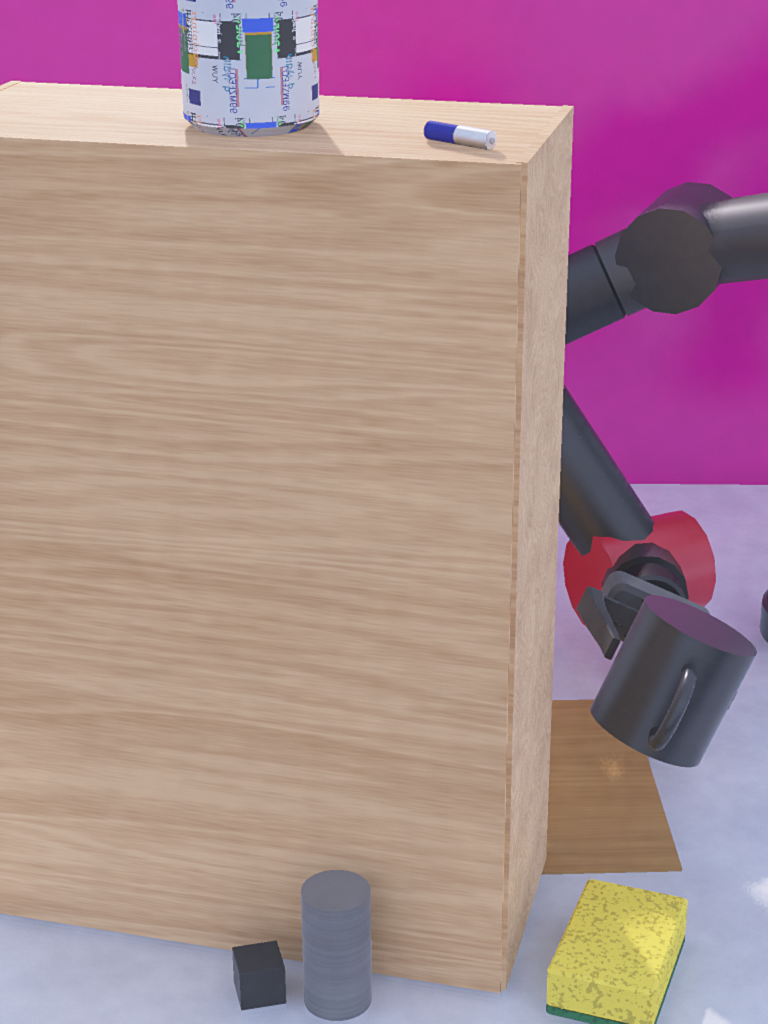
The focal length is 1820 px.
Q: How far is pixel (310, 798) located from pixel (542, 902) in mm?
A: 216 mm
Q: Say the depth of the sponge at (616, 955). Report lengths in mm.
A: 1159 mm
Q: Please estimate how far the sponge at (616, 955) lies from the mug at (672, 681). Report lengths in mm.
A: 188 mm
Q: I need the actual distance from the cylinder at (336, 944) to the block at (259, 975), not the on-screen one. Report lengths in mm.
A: 61 mm
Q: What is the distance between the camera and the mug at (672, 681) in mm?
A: 1230 mm
